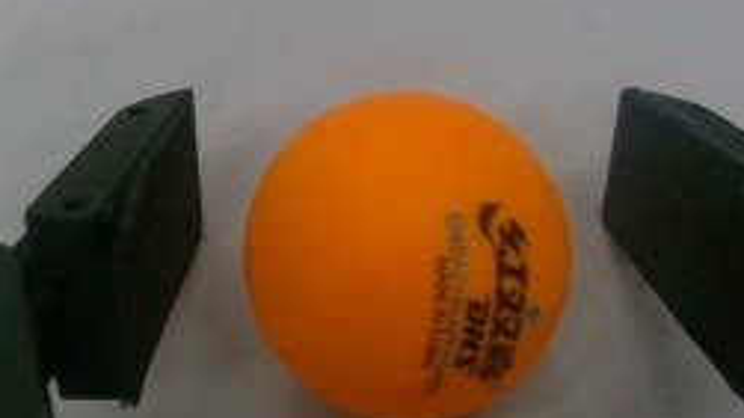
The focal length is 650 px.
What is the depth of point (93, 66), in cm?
12.2
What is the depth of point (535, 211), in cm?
6.9
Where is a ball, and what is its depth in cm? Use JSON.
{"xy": [404, 250], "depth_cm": 6.4}
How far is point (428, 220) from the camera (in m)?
0.06
